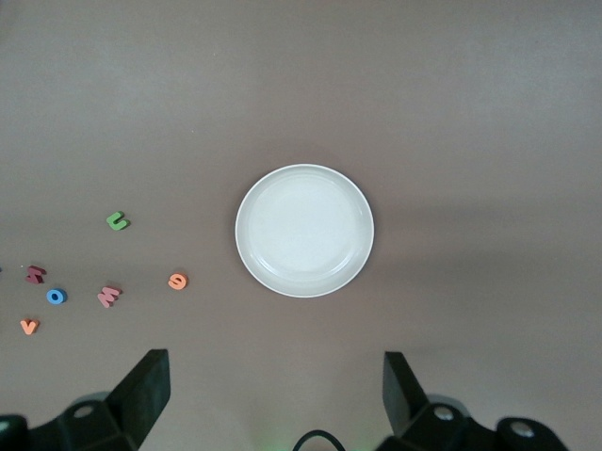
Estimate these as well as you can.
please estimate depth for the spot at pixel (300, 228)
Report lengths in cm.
54.1
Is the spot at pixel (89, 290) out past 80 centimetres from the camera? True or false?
False
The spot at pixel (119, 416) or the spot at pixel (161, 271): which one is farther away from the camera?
spot at pixel (161, 271)
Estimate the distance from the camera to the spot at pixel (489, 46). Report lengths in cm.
48.3
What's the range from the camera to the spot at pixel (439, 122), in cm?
50.8
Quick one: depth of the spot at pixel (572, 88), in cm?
49.6
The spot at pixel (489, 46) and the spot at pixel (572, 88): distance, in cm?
13.2
